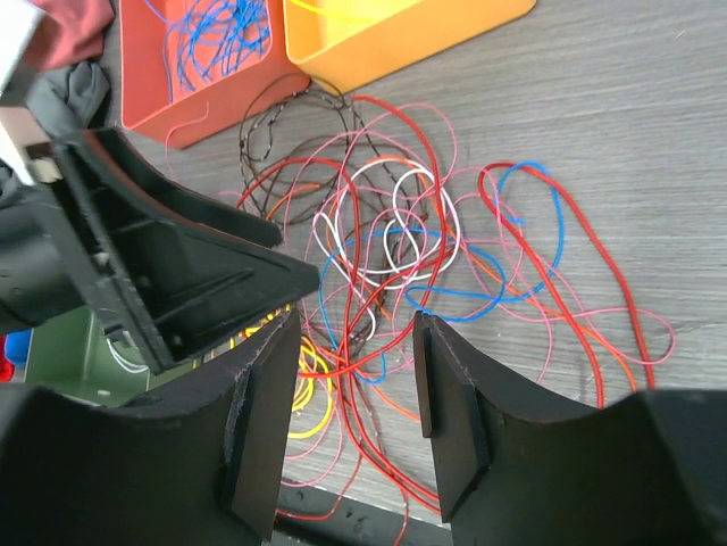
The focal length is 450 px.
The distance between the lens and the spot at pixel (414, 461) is 313mm.
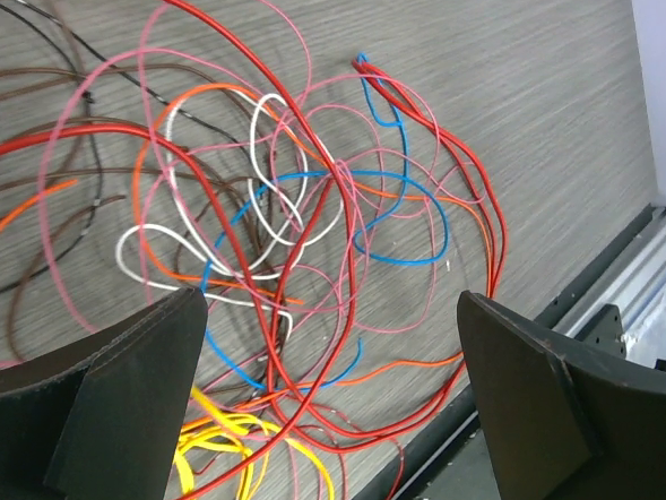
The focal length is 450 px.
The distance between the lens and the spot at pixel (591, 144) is 417mm.
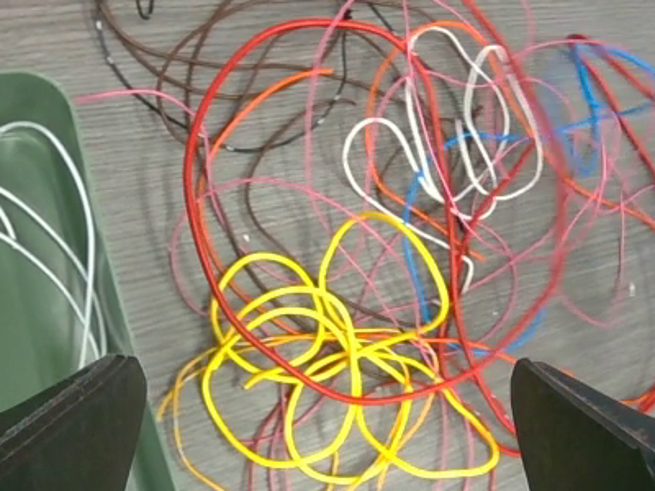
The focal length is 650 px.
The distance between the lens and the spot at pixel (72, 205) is 246mm.
